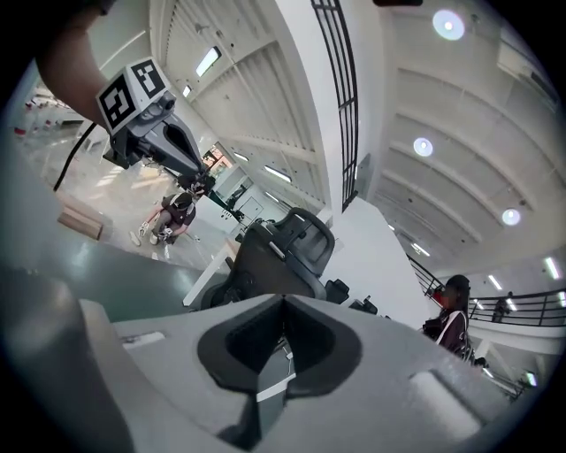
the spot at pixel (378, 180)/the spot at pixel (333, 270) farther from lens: the spot at pixel (378, 180)
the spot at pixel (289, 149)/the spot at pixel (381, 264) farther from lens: the spot at pixel (381, 264)
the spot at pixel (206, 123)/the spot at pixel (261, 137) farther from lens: the spot at pixel (206, 123)
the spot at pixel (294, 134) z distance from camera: 216 cm
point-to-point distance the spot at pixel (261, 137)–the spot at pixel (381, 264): 451 cm
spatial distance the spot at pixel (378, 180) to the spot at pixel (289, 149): 465 cm
